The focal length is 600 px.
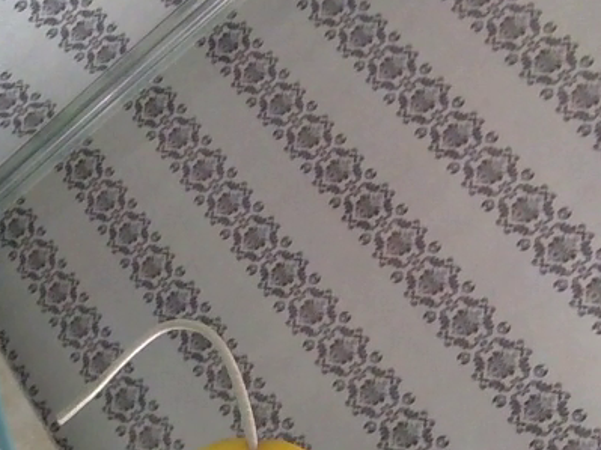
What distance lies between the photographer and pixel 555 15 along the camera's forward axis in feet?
2.416

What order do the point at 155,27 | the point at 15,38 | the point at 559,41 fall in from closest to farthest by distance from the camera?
the point at 15,38
the point at 559,41
the point at 155,27

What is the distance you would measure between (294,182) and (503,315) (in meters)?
0.294

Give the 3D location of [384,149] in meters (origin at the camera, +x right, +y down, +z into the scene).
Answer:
(0.102, -0.092, 0.749)

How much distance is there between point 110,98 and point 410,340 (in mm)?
511

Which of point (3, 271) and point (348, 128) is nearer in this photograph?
point (348, 128)

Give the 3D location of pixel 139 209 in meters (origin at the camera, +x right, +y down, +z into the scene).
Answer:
(-0.220, -0.021, 0.796)

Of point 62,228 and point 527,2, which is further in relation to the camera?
point 62,228

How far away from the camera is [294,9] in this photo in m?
0.805

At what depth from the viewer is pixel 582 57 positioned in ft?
2.367

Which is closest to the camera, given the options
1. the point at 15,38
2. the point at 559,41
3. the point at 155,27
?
the point at 15,38

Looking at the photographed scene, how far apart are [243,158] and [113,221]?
0.200m

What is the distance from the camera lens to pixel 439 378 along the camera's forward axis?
68.8cm

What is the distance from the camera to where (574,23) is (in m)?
0.730

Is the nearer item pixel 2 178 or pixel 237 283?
pixel 237 283

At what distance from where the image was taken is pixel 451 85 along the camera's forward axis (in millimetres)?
747

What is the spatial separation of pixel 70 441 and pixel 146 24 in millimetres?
568

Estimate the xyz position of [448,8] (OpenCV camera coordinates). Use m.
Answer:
(0.181, -0.268, 0.765)

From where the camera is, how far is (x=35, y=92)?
753mm

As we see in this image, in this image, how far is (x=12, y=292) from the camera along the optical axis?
80.5 cm

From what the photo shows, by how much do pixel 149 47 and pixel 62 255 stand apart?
312mm

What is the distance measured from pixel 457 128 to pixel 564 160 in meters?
0.124

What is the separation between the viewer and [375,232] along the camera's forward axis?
73.2 cm
